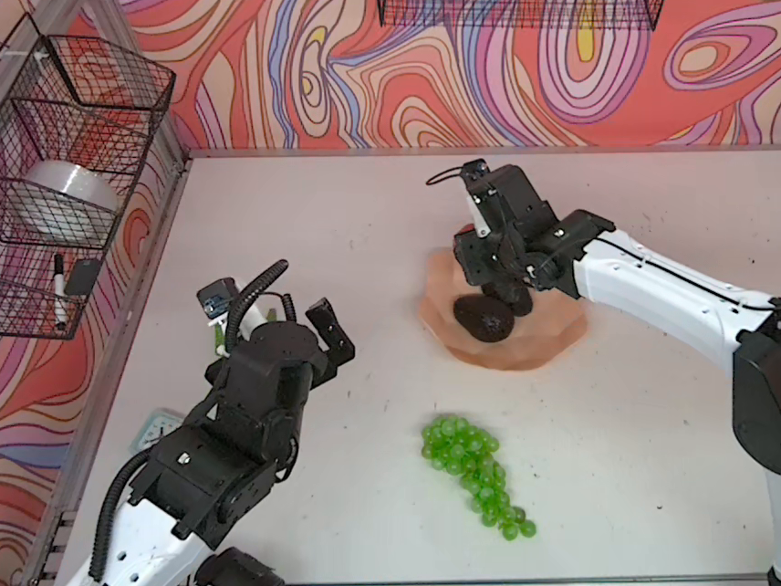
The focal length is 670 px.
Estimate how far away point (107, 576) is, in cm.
45.8
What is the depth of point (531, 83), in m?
1.179
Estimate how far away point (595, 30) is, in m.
1.110
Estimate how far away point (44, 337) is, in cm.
69.8
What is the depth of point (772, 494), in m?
0.609
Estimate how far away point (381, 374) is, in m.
0.951
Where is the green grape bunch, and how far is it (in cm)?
(454, 445), 83.5 cm
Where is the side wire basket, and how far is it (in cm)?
(14, 214), 72.8 cm
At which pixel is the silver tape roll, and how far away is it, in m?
(52, 200), 0.708 m
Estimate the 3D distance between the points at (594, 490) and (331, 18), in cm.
79.5
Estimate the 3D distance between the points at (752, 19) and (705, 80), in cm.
13.4
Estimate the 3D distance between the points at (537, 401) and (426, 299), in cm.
21.4
